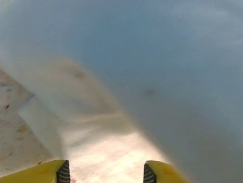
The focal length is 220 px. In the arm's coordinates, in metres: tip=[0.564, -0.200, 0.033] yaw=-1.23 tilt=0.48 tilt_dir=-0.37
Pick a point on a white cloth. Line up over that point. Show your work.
White cloth: at (158, 42)
Where the gripper would land: (95, 157)
Offset right in the image ≈ 0.030 m
Offset up in the image ≈ 0.056 m
Image right, in the arm's axes = (cos(yaw), sin(yaw)) = (cos(-1.23), sin(-1.23)) = (0.334, -0.942)
Image up, in the arm's axes = (-sin(yaw), cos(yaw)) = (0.942, 0.334)
Move = offset right · image right + offset up · image up = 0.030 · (0.334, -0.942) + 0.056 · (0.942, 0.334) = (0.063, -0.010) m
Target = tip + move = (0.564, -0.200) + (0.063, -0.010) = (0.627, -0.210) m
Length of the move = √(0.063² + (-0.010)²) = 0.064 m
Lined up before moving (within 0.02 m)? 0.064 ≥ 0.02, so no
